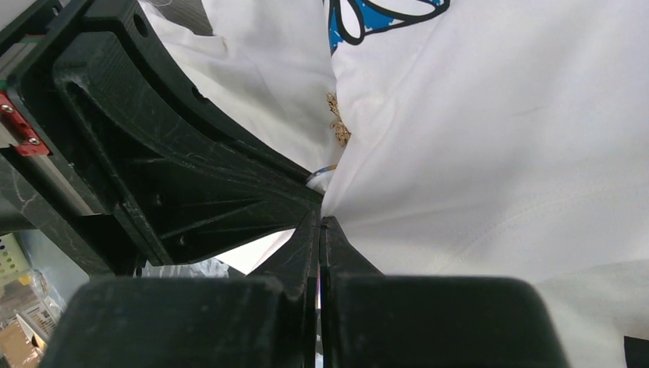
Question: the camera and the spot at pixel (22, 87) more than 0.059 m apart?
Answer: Yep.

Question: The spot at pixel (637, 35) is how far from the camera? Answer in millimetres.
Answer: 108 mm.

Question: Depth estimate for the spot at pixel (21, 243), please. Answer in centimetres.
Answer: 64.4 cm.

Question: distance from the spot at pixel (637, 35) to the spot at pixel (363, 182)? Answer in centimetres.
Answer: 10.7 cm.

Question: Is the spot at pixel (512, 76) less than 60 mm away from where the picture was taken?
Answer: Nope.

